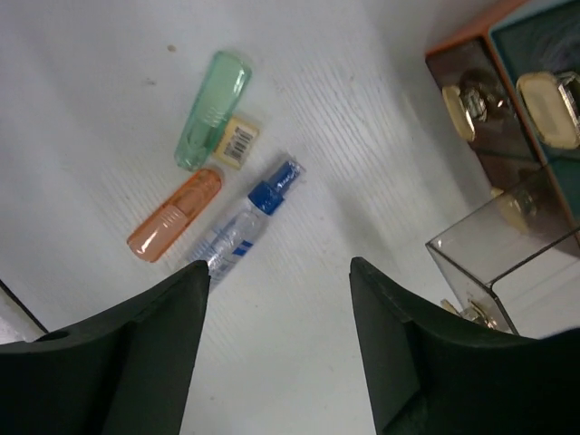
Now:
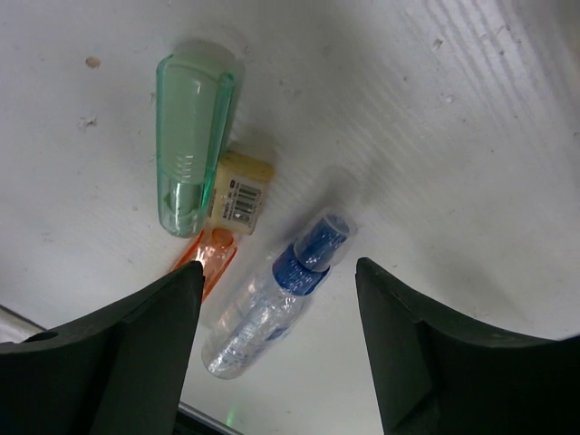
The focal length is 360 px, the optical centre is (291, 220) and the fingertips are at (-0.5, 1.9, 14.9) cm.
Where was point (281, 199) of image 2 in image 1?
[259, 152]
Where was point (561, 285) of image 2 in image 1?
[417, 242]
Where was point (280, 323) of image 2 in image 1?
[246, 237]
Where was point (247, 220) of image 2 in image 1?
[239, 157]
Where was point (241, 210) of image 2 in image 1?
[237, 149]
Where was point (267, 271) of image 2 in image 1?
[246, 196]
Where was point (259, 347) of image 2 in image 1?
[228, 264]
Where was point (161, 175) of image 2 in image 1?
[192, 118]
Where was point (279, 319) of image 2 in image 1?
[247, 233]
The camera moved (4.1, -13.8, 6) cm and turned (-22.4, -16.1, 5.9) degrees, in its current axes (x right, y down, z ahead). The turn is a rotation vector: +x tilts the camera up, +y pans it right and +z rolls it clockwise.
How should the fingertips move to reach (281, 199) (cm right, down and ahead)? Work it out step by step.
In image 1: (259, 152)
Lens distortion: small
Without the rotation = (259, 152) rotated by (22.4, 16.1, -5.9) degrees = (349, -19)
Disparity in y = -19 − 199 = -218 px
Pixels from centre = -19 − 220 = -239 px
Depth = (focal length × move down − pixels from centre × move ahead) / disparity = (360 × (-13.8) − (-239) × 6) / (-218) = (-4968 − (-1434)) / (-218) = -3534 / (-218) = 16.2 cm
Right of the camera = (x − centre x) × depth / focal length = (281 − 291) × 16.2 / 360 = -0.5 cm
Down from the camera = (y − centre y) × depth / focal length = (199 − 220) × 16.2 / 360 = -0.9 cm
Offset = (right, down, depth) − fingertips = (-0.5, -0.9, 16.2) − (-0.5, 1.9, 14.9) = (0.0, -2.8, 1.3) cm
Between the fingers? no
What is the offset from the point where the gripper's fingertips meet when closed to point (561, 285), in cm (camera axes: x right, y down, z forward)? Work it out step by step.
In image 1: (417, 242)
Lens distortion: small
Without the rotation = (417, 242) rotated by (22.4, 16.1, -5.9) degrees = (556, 64)
Disparity in y = 64 − 285 = -221 px
Pixels from centre = 64 − 220 = -156 px
Depth = (focal length × move down − pixels from centre × move ahead) / disparity = (360 × (-13.8) − (-156) × 6) / (-221) = (-4968 − (-936)) / (-221) = -4032 / (-221) = 18.2 cm
Right of the camera ≈ 13.9 cm
Down from the camera ≈ 3.4 cm
Offset = (right, down, depth) − fingertips = (13.9, 3.4, 18.2) − (-0.5, 1.9, 14.9) = (14.4, 1.5, 3.3) cm
Between the fingers? no
